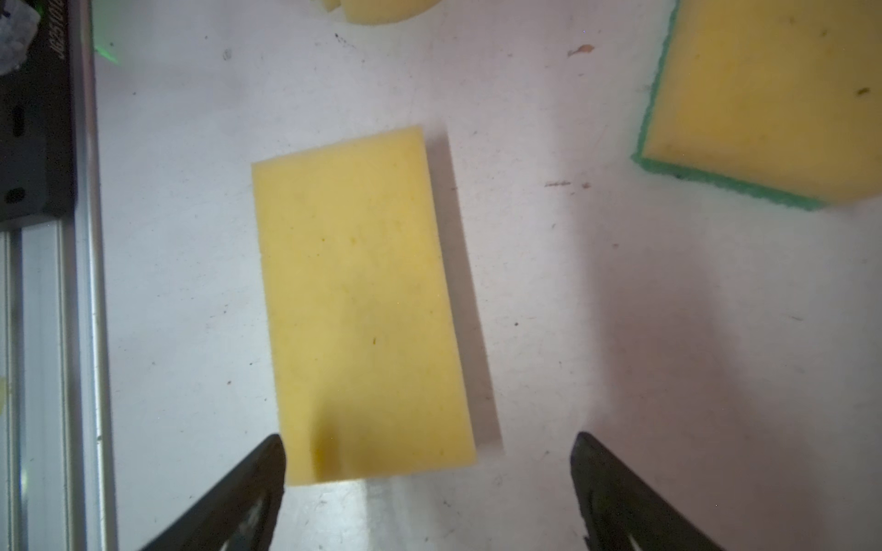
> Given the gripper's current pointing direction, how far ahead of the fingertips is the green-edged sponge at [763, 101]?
5.8cm
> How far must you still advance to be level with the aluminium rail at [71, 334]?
5.6cm
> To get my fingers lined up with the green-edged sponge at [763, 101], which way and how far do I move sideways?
11.5cm right
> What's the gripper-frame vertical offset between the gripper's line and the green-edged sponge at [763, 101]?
9.0cm up
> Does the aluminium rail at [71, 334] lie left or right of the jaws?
left
